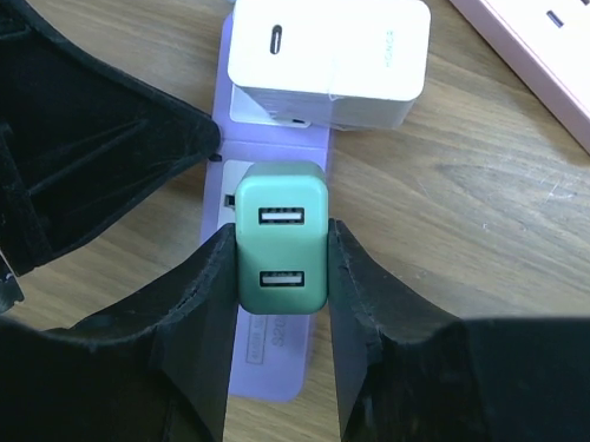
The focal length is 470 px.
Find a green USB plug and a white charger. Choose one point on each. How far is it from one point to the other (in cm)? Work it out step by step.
Green USB plug: at (281, 197), depth ≈ 13.0 cm
White charger: at (336, 61), depth ≈ 13.0 cm
Difference across the image ≈ 4.1 cm
Depth difference = 13.0 - 13.0 = 0.0 cm
Straight-line distance = √(difference across the image² + depth difference²) = √(4.1² + 0.0²) = 4.1 cm
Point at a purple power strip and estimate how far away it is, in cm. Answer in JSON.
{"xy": [273, 344], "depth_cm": 18.4}
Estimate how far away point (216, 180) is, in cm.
19.2
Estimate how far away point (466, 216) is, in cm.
20.8
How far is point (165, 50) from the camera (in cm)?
22.9
